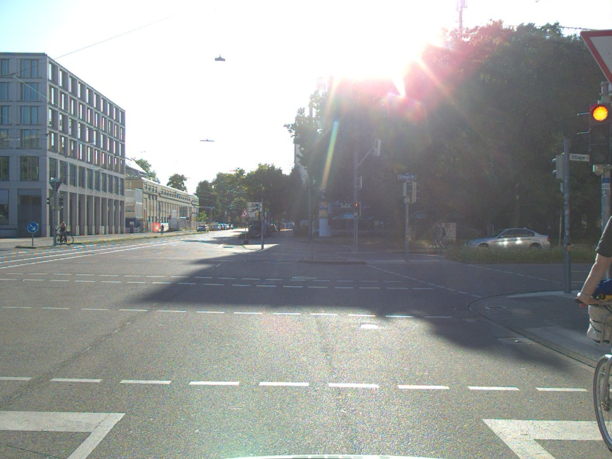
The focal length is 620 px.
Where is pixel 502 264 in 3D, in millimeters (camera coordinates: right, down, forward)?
(7519, 1271, 23566)

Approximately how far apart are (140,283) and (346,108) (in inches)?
1348

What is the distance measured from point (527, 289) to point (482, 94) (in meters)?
29.5

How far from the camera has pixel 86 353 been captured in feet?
24.3

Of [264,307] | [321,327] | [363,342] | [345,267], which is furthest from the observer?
[345,267]

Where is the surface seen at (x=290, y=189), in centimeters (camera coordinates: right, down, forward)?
(-196, -477, 7841)

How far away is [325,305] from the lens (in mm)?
12616

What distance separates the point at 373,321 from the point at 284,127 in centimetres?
4285

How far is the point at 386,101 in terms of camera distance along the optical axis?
145 feet

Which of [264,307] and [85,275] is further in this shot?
[85,275]

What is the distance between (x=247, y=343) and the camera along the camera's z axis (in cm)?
838

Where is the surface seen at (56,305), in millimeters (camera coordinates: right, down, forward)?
(-4718, 1362, 11702)

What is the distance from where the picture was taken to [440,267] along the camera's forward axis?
74.2ft

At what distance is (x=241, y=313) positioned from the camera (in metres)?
11.1

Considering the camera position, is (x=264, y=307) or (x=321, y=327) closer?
(x=321, y=327)

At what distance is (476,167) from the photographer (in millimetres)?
44802

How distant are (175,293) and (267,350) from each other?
21.7ft

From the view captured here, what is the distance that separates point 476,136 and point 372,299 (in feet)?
101

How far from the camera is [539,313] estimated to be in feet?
36.9

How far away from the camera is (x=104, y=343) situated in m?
8.19

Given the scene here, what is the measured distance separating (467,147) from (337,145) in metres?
11.9

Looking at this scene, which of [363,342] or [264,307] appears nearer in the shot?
[363,342]

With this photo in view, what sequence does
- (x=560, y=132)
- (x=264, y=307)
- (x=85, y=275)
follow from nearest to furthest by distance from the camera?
(x=264, y=307) < (x=85, y=275) < (x=560, y=132)
